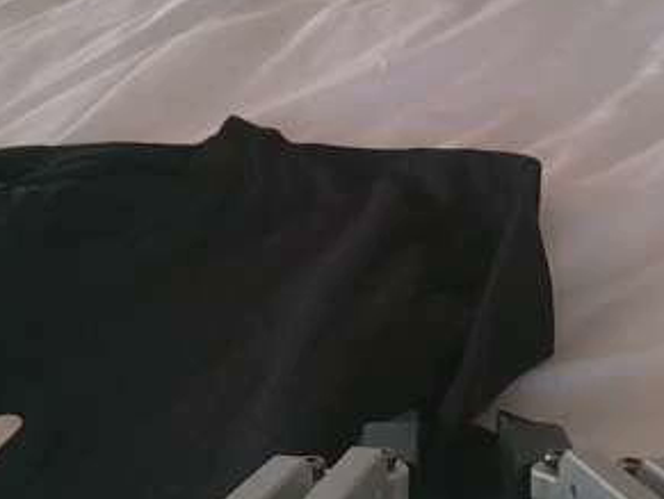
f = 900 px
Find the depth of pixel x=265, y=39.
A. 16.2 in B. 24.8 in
B. 24.8 in
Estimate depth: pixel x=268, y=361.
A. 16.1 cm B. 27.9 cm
B. 27.9 cm
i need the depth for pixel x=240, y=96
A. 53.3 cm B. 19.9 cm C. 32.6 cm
A. 53.3 cm
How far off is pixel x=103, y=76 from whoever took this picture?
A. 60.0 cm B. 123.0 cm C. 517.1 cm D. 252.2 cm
A. 60.0 cm
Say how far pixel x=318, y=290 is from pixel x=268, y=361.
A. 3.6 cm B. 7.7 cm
A. 3.6 cm
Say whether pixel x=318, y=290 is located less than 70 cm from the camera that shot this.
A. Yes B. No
A. Yes
